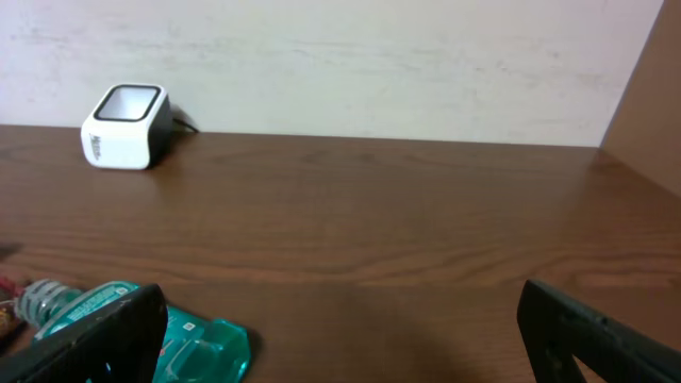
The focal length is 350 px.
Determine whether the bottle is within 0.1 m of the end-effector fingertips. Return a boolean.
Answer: False
